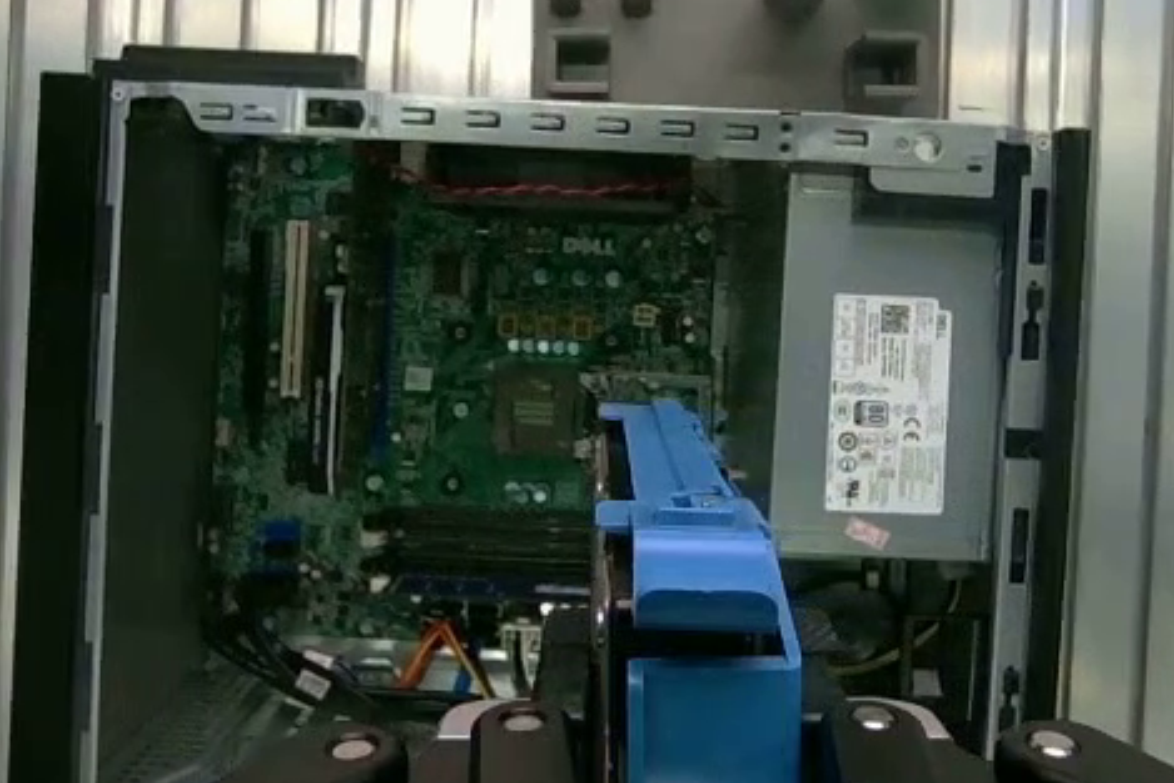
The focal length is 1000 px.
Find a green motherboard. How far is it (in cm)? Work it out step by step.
Location: (429, 336)
Edges: (220, 384), (715, 405)
Span in the image = √((715 − 220)² + (405 − 384)²) = 495 px
Physical span ≈ 24.4 cm
Depth = focal length × physical span / span in the image = 1000 × 24.4 / 495 = 49.3 cm
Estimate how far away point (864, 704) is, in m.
0.120
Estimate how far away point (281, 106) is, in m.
0.336
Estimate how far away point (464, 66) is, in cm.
51.1
